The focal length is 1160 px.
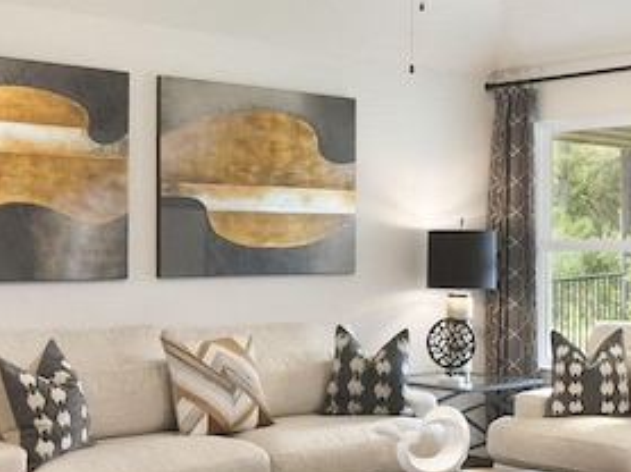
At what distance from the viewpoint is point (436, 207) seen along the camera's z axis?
6.97 meters

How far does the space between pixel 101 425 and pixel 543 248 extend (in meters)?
3.17

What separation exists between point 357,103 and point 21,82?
1.98 metres

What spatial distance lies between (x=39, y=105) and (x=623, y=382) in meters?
3.00

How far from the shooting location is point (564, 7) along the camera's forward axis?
6599mm

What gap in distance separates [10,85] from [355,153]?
2011 millimetres

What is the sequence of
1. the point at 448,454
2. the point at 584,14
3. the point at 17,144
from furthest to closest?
the point at 584,14
the point at 17,144
the point at 448,454

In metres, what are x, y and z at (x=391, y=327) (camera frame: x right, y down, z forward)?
(0.45, 0.54, 6.73)

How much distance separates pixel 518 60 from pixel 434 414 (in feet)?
11.4

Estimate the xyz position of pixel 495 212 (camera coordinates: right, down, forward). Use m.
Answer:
(1.12, -0.15, 7.11)

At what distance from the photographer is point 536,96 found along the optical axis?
22.9ft

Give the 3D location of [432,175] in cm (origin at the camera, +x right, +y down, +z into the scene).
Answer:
(70, -36, 694)

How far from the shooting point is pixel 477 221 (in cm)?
721

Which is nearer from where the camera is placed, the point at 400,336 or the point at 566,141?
the point at 400,336

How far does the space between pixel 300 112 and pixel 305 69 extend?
0.25 meters

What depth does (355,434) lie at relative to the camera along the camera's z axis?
522cm

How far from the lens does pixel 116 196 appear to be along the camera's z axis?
5562mm

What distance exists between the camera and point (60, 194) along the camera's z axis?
5.38 meters

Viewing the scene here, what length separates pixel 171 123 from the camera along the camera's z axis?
18.8 feet

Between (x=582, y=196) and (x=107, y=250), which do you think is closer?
(x=107, y=250)

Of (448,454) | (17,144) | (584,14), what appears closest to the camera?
(448,454)

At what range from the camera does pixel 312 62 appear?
6332mm

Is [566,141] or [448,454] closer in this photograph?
[448,454]
